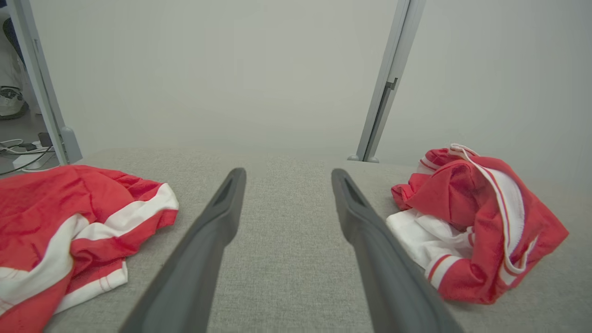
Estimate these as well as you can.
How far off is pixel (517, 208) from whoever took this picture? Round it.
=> 19 cm
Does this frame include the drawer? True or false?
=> false
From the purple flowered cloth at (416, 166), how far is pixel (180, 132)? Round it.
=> no purple flowered cloth visible
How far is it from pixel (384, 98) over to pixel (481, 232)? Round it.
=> 57 cm
